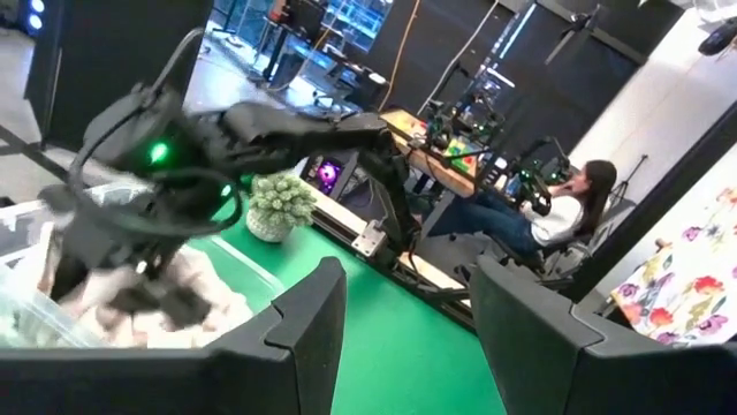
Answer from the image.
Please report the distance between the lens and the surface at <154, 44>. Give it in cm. roughly 166.0 cm
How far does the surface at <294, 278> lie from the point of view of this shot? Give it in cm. roughly 70.3 cm
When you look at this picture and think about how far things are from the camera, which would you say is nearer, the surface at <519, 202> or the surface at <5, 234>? the surface at <5, 234>
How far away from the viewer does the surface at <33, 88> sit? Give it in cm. roughly 195.7 cm
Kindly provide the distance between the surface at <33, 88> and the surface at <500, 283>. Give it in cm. roughly 269.8 cm
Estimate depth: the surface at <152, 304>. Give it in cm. roughly 34.7 cm
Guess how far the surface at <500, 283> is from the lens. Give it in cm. roughly 8.4 cm
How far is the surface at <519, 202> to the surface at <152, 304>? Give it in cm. roughly 230.5 cm
